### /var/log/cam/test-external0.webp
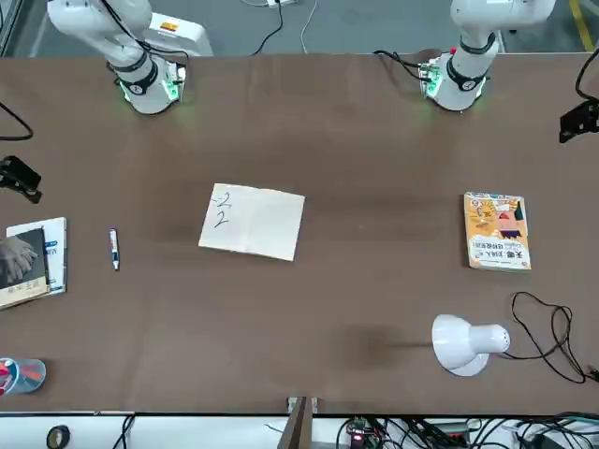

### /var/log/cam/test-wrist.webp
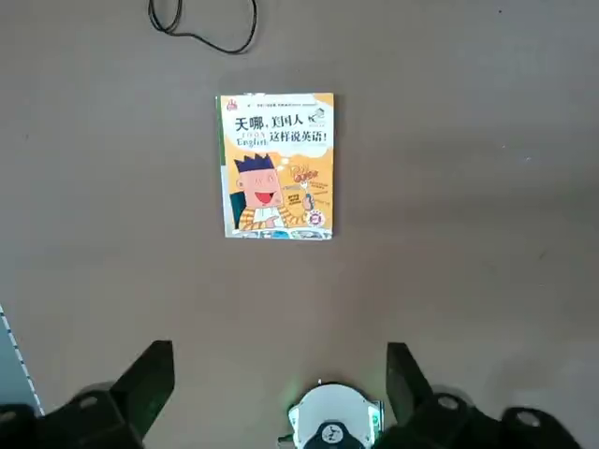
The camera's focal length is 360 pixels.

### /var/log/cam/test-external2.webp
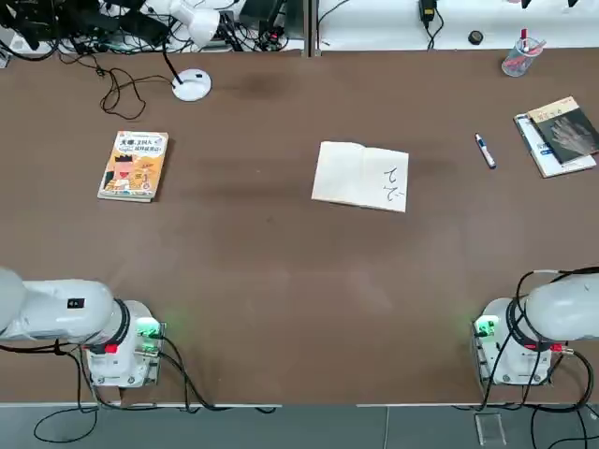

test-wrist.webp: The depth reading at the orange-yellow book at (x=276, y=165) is 58.8 cm.
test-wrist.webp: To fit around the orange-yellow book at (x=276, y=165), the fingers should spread 18.4 cm.
